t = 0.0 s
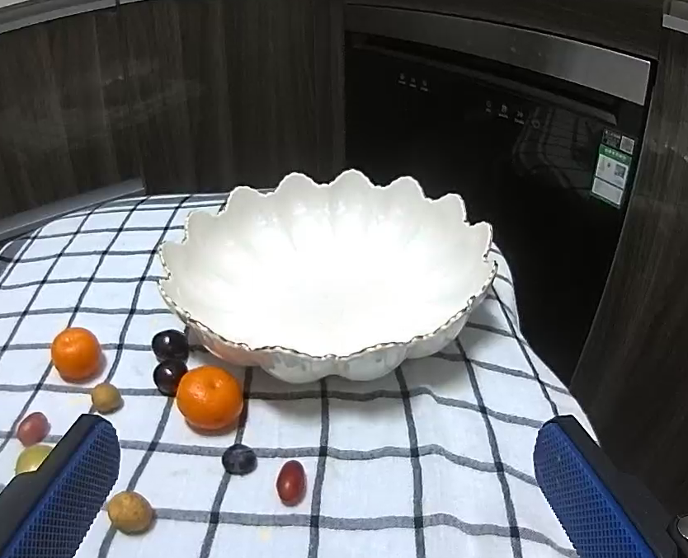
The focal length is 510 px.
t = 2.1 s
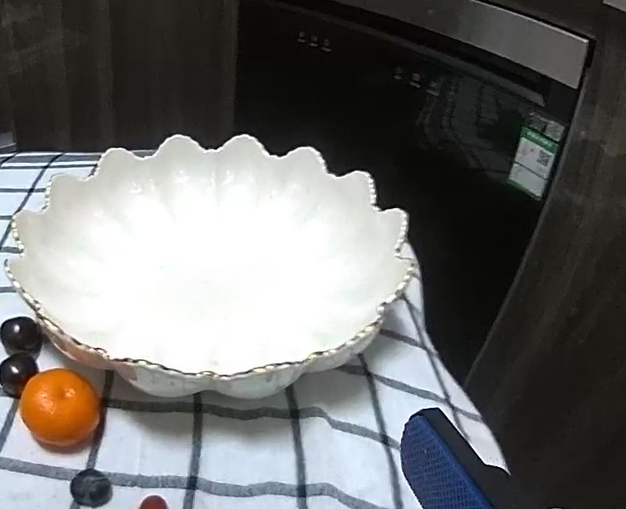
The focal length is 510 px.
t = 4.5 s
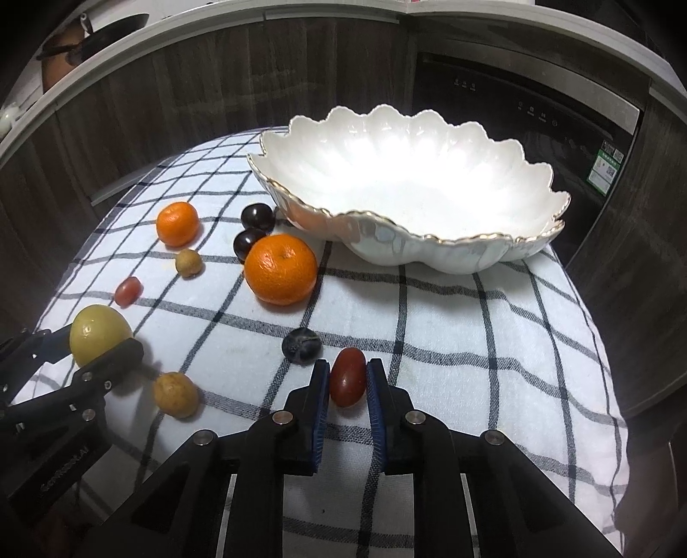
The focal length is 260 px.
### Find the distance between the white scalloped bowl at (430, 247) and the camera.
The scene depth at the white scalloped bowl at (430, 247) is 13.0 centimetres.

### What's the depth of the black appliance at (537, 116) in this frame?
From the lens, the black appliance at (537, 116) is about 30.0 centimetres away.

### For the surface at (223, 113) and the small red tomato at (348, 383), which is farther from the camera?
Measured from the camera, the farther of the surface at (223, 113) and the small red tomato at (348, 383) is the surface at (223, 113).

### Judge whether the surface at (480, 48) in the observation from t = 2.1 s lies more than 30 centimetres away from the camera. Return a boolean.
True

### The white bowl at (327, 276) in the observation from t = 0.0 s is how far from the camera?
The camera sees the white bowl at (327, 276) in the observation from t = 0.0 s at a depth of 49.4 centimetres.

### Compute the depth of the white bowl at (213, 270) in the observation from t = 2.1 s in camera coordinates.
The range from the camera to the white bowl at (213, 270) in the observation from t = 2.1 s is 40.2 centimetres.

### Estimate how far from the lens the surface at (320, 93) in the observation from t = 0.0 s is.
The camera sees the surface at (320, 93) in the observation from t = 0.0 s at a depth of 95.2 centimetres.

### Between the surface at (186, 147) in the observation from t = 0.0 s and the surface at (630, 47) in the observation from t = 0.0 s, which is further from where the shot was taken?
Ranking the surface at (630, 47) in the observation from t = 0.0 s and the surface at (186, 147) in the observation from t = 0.0 s by depth, the farther comes out as the surface at (186, 147) in the observation from t = 0.0 s.

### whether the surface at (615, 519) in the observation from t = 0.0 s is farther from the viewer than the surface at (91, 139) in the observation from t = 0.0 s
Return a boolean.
False

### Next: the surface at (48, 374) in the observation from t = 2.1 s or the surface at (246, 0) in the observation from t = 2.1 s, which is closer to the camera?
Between the surface at (48, 374) in the observation from t = 2.1 s and the surface at (246, 0) in the observation from t = 2.1 s, the one more in the foreground is the surface at (48, 374) in the observation from t = 2.1 s.

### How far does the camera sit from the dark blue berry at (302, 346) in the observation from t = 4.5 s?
The dark blue berry at (302, 346) in the observation from t = 4.5 s is at a depth of 14.0 centimetres.

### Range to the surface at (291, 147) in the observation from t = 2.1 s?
The scene depth at the surface at (291, 147) in the observation from t = 2.1 s is 81.8 centimetres.

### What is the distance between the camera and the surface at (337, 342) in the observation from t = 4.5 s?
Looking through the camera, the surface at (337, 342) in the observation from t = 4.5 s is about 15.5 centimetres away.

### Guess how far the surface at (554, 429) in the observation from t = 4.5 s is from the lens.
The distance from the camera to the surface at (554, 429) in the observation from t = 4.5 s is 10.5 centimetres.

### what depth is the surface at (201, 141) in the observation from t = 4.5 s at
Relative to the camera, the surface at (201, 141) in the observation from t = 4.5 s sits at a depth of 52.7 centimetres.

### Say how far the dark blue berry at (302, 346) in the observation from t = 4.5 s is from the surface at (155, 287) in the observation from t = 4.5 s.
The Euclidean distance from the dark blue berry at (302, 346) in the observation from t = 4.5 s to the surface at (155, 287) in the observation from t = 4.5 s measures 14.7 centimetres.

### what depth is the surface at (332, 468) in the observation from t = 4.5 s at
The surface at (332, 468) in the observation from t = 4.5 s has a depth from the camera of 10.9 centimetres.

